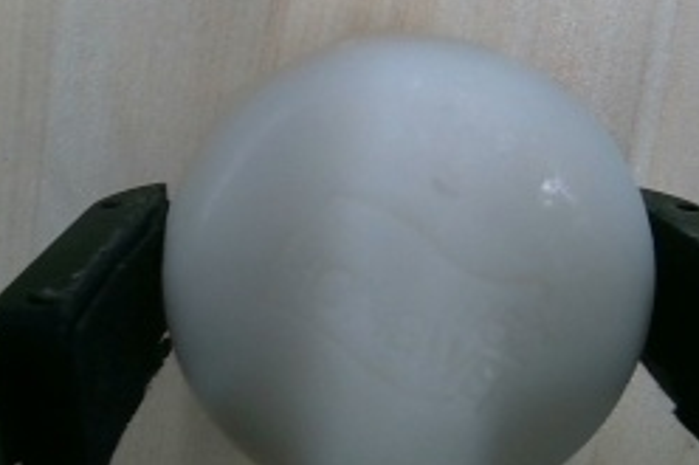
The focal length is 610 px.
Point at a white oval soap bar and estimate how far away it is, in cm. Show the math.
Pixel: (412, 260)
Endpoints: (241, 107), (580, 446)
Size in pixels = √((580 − 241)² + (446 − 107)²) = 479 px
Actual size ≈ 5.8 cm
Distance = focal length × actual size / size in pixels = 610 × 5.8 / 479 = 7.4 cm
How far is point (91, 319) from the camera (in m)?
0.068
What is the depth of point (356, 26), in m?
0.106
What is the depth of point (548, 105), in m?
0.073
